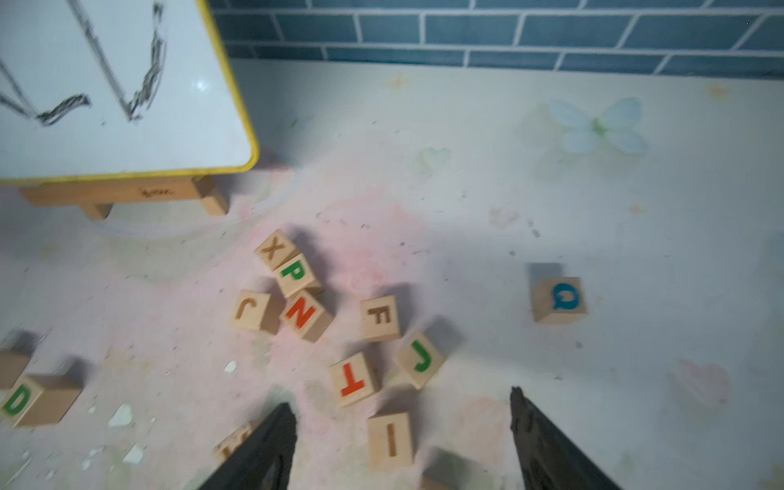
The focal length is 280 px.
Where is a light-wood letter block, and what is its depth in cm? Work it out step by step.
Location: (355, 385)
Edge pixels: (333, 388), (371, 371)
Apparent span = √((371 − 333)² + (388 − 371)²) = 42 px
Actual span ≈ 3.1 cm
Distance from the camera = focal length × actual span ÷ apparent span = 280 × 3.1 ÷ 42 = 20.7 cm
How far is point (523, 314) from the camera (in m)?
0.247
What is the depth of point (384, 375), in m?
0.237
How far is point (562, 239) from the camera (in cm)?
27.2
